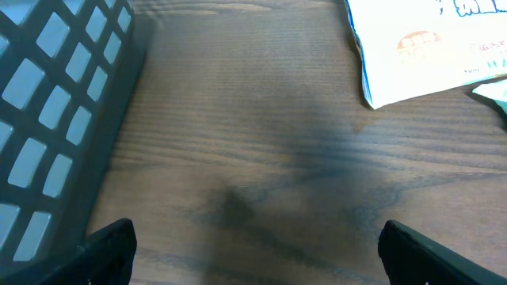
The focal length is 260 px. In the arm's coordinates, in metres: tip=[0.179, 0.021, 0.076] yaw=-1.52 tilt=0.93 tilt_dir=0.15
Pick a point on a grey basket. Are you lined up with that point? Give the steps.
Grey basket: at (71, 54)
Spot straight below the gripper: (271, 251)
Error right in the picture: about -0.117 m
Error up in the picture: about 0.108 m
Picture right, in the arm's axes = (cos(yaw), sin(yaw)) = (cos(-1.52), sin(-1.52)) = (0.051, -0.999)
Picture up, in the arm's axes = (-sin(yaw), cos(yaw)) = (0.999, 0.051)
Move = error right * picture right + error up * picture up = -0.117 * (0.051, -0.999) + 0.108 * (0.999, 0.051) = (0.102, 0.122) m
New position = tip + move = (0.179, 0.021) + (0.102, 0.122) = (0.281, 0.143) m
Distance to move = sqrt(0.102^2 + 0.122^2) = 0.159 m
Lined up (within 0.02 m)? 0.159 >= 0.02, so no
